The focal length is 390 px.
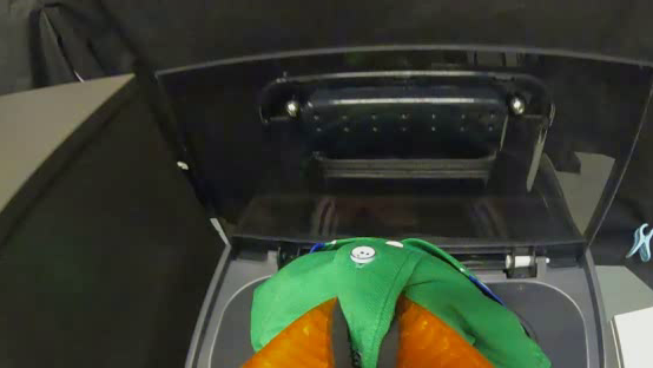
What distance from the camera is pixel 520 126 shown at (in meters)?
0.256

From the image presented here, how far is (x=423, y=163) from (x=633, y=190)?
96.0 centimetres

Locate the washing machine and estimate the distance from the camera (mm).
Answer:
(568, 322), 288 mm

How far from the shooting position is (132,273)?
1.027ft

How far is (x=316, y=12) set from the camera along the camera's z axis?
0.715m

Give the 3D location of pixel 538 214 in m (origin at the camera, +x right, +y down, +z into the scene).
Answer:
(0.186, 0.035, 0.306)

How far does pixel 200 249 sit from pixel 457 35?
2.095 ft

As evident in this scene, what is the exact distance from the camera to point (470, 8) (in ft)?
2.059

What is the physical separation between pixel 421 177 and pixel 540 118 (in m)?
0.110

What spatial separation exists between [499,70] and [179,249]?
35.3 cm

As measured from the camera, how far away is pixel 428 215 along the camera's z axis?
33.3 cm

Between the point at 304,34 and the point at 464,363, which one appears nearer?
the point at 464,363

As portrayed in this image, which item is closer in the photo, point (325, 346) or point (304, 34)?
point (325, 346)

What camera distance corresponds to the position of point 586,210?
0.291m

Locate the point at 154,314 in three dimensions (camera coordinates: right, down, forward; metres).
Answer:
(-0.170, 0.149, 0.334)

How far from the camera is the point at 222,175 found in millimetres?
357

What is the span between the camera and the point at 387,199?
334 millimetres

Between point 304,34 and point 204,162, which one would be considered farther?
point 304,34
